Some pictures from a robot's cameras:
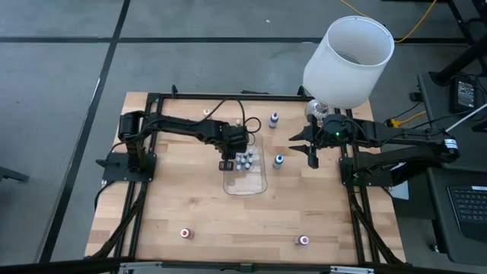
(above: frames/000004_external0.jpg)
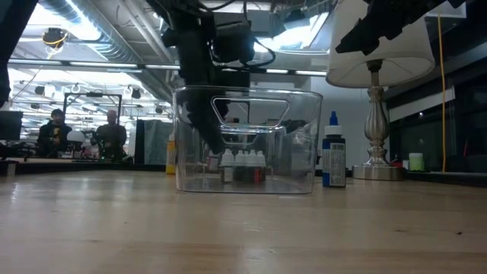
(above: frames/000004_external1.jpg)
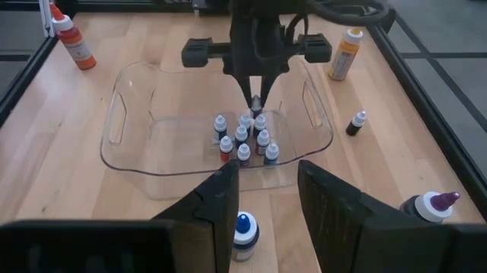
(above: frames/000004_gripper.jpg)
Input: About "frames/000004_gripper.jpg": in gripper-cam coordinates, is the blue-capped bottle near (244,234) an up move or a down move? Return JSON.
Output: {"result": "down"}
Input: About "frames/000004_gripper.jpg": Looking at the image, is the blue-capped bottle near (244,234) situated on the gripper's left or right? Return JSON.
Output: {"result": "left"}
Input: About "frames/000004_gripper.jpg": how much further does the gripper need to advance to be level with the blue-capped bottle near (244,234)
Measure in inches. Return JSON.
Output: {"result_in": 3}
